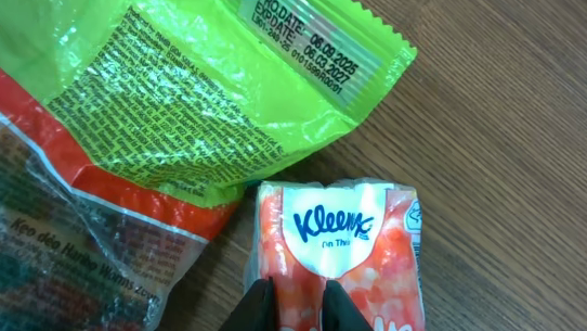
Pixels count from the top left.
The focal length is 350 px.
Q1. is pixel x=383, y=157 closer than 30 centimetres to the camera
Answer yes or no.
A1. Yes

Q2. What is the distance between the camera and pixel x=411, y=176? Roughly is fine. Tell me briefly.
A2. Depth: 14 centimetres.

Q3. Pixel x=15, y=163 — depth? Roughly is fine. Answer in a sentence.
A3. That's 9 centimetres.

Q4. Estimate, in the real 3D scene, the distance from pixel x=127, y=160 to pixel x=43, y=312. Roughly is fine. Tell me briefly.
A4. Around 4 centimetres, point to point.

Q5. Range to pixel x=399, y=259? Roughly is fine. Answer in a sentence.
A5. The camera is 10 centimetres from pixel x=399, y=259.

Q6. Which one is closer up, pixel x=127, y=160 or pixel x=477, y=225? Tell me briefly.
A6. Pixel x=127, y=160, I think.

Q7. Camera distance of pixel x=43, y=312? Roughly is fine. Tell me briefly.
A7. Looks like 9 centimetres.

